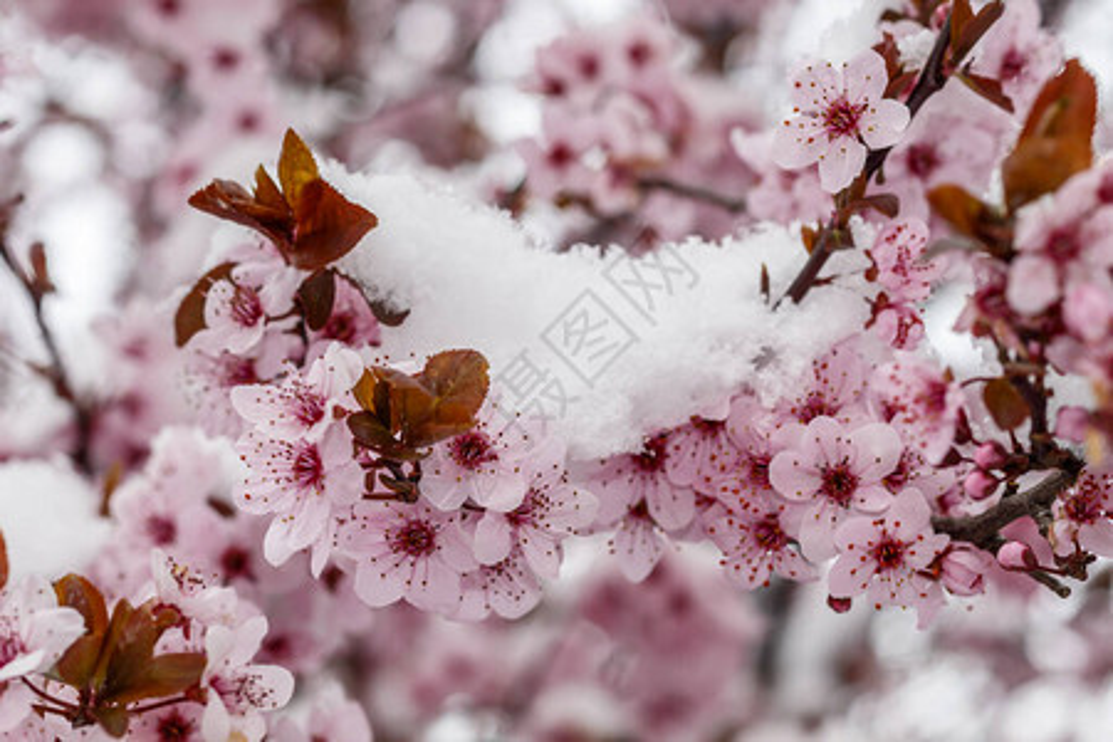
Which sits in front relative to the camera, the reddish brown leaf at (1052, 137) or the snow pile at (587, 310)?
the reddish brown leaf
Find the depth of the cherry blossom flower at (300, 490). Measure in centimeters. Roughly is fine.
26 cm
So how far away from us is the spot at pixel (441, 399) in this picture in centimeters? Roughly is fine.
25 cm
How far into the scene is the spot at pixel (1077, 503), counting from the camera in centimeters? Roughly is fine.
26 cm
